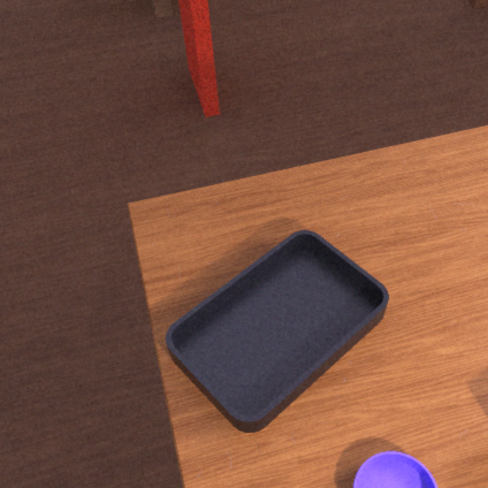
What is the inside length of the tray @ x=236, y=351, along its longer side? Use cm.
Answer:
19
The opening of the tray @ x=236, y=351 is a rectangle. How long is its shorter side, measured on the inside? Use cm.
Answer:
12
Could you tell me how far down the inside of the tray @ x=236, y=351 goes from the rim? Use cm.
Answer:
2
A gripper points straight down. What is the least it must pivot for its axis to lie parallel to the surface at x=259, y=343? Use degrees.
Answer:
90
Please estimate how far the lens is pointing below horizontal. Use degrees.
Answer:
51
